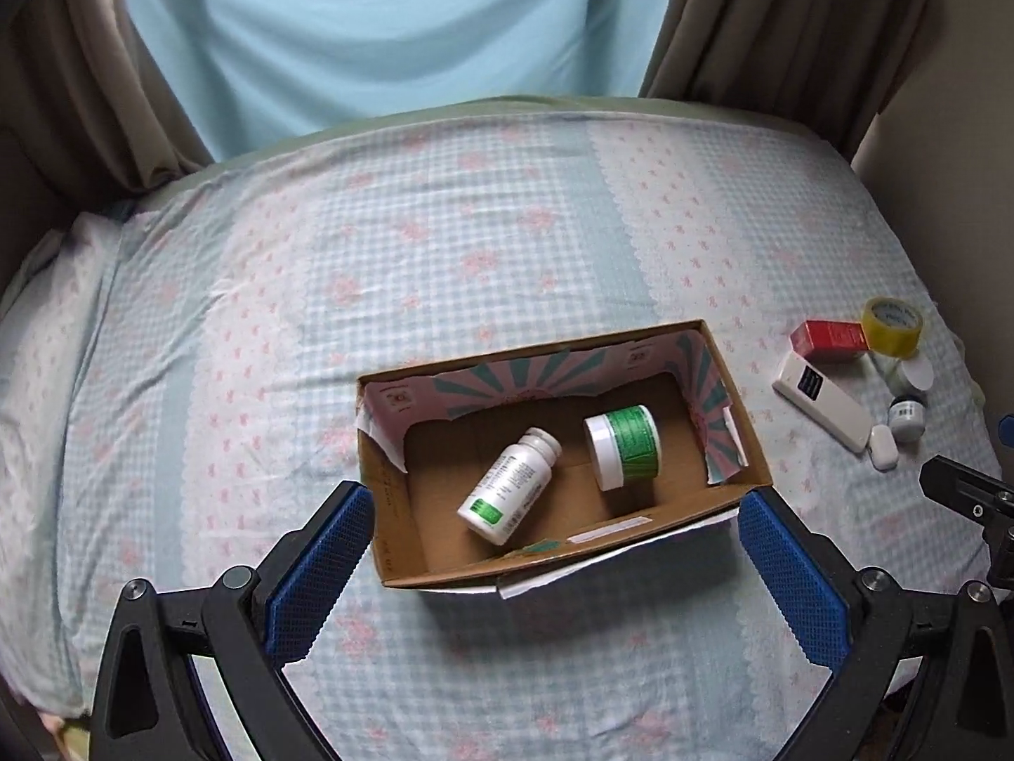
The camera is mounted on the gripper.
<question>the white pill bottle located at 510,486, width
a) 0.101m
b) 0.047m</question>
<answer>b) 0.047m</answer>
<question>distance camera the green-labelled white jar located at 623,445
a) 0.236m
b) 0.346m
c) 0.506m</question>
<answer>b) 0.346m</answer>
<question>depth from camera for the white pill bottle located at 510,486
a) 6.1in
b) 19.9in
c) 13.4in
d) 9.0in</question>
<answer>c) 13.4in</answer>
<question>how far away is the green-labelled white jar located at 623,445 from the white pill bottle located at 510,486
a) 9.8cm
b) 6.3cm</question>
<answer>a) 9.8cm</answer>
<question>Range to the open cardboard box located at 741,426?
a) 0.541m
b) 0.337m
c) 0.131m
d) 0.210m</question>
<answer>b) 0.337m</answer>
